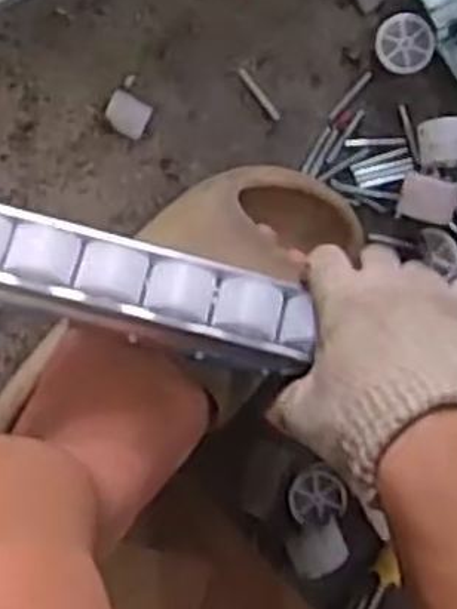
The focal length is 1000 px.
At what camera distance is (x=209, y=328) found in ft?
1.698

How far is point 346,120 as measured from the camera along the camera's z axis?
23.84 inches

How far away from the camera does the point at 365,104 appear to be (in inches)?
23.86

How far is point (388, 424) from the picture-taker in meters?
0.430

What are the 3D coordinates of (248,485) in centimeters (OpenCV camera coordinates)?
(1.3, 11.0, 63.5)

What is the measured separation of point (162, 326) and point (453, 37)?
0.259 meters

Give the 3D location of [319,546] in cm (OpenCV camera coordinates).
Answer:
(5.6, 14.4, 62.0)

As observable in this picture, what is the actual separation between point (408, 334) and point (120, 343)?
16.5cm

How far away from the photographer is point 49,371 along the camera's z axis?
0.581 m

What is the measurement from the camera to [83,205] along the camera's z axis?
61.8 centimetres

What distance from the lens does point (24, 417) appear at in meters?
0.584

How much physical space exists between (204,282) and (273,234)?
79 mm

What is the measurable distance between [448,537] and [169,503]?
0.255 meters

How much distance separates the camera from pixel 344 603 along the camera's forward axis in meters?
0.647

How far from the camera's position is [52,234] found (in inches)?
20.46

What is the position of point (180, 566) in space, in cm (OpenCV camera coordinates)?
(-2.8, 15.7, 63.5)

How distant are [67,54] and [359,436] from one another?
306 mm

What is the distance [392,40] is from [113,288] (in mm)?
224
